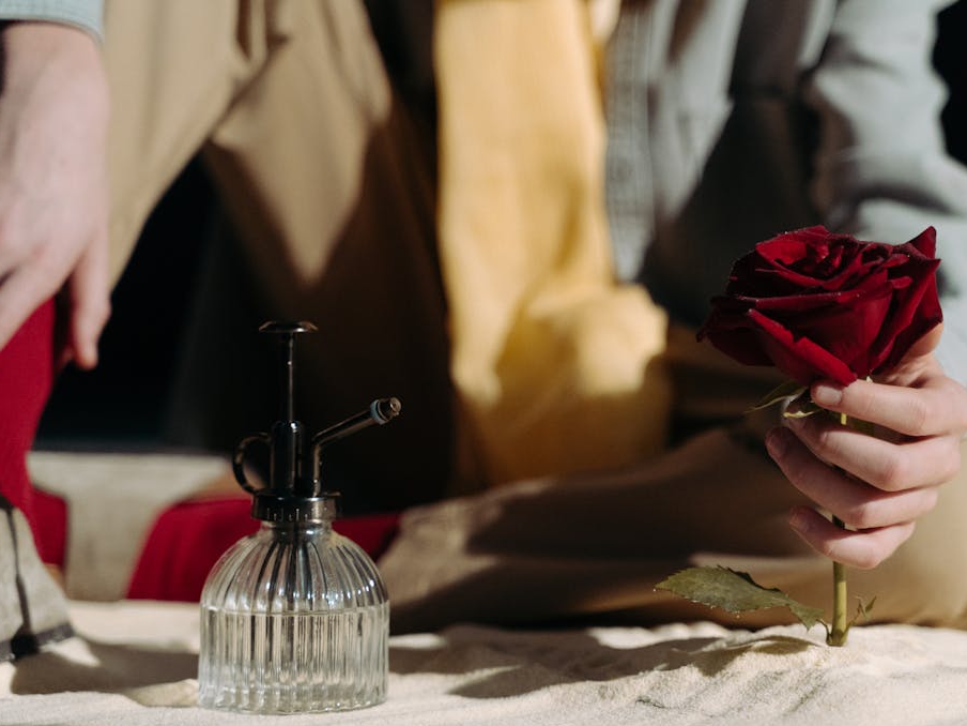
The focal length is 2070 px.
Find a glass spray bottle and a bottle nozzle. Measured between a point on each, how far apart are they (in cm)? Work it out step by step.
Glass spray bottle: at (295, 581), depth ≈ 84.0 cm
Bottle nozzle: at (347, 428), depth ≈ 84.2 cm
Offset in the image plane ≈ 6.6 cm
Depth offset = 84.2 - 84.0 = 0.2 cm
Total distance = √(offset in the image plane² + depth offset²) = √(6.6² + 0.2²) = 6.6 cm
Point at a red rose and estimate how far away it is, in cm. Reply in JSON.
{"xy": [826, 303], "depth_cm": 78.0}
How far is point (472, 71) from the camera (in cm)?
121.3
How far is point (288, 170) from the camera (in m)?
1.201
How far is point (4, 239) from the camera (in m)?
0.891
